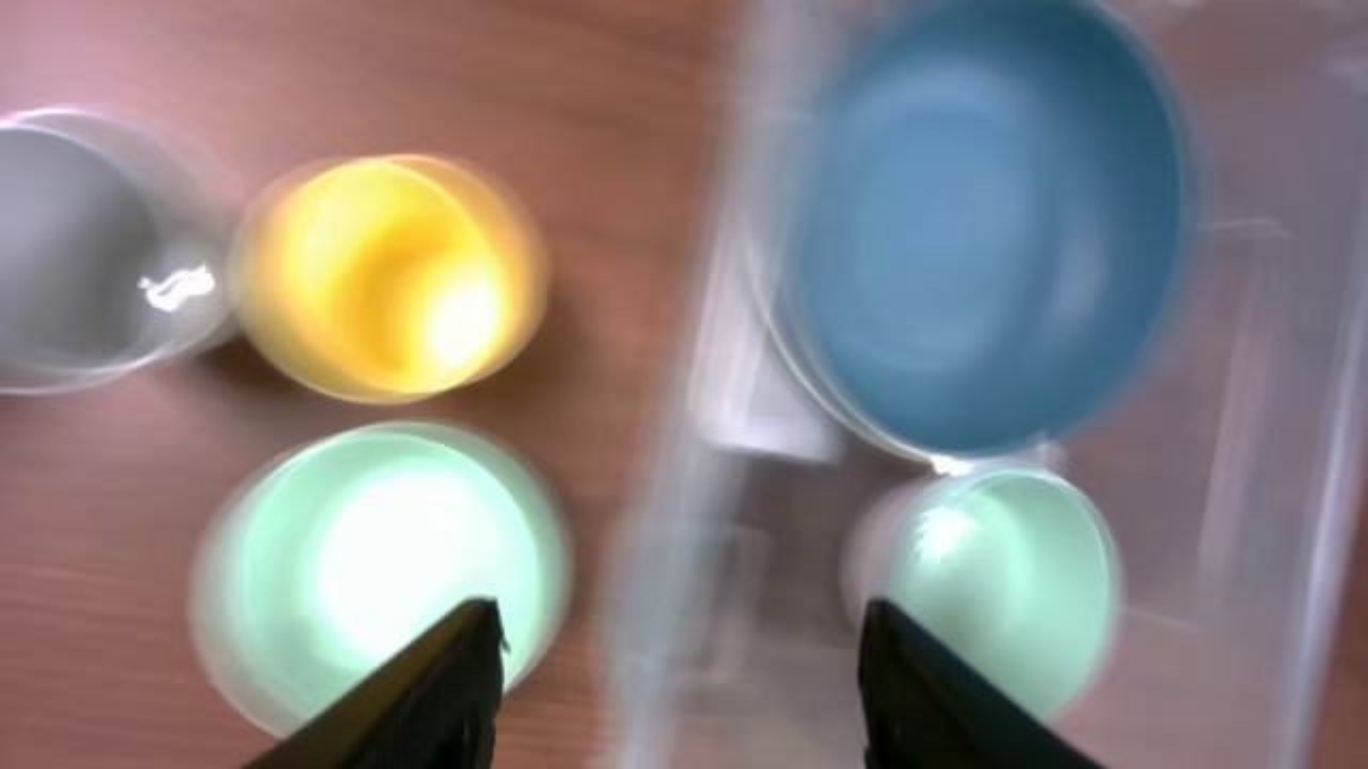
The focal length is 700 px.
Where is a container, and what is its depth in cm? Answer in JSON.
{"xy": [1213, 462], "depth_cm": 43.2}
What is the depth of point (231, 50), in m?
0.283
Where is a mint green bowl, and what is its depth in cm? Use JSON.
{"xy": [392, 524], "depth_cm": 30.2}
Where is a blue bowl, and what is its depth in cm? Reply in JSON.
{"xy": [980, 274], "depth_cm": 37.2}
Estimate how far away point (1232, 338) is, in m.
0.434
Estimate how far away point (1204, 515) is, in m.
0.431
